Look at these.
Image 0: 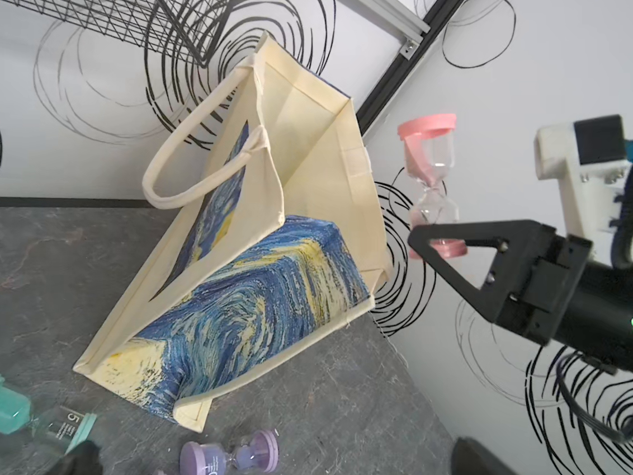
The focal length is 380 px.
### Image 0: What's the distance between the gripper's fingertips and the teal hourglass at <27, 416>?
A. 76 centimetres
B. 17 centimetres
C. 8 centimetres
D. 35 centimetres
D

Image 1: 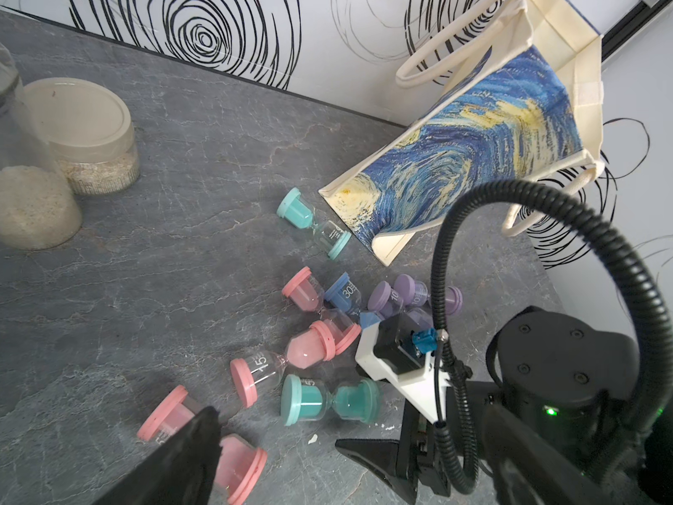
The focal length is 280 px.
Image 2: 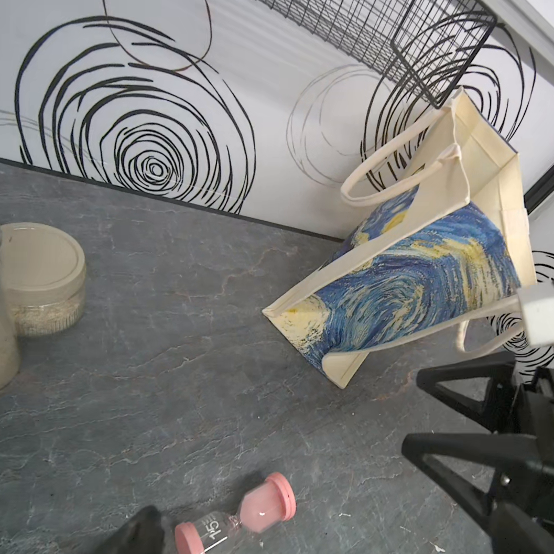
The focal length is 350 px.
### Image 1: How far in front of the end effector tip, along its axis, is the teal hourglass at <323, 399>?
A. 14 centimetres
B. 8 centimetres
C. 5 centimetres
A

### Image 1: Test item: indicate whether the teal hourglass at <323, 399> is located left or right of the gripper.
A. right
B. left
B

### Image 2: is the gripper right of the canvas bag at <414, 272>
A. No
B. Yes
A

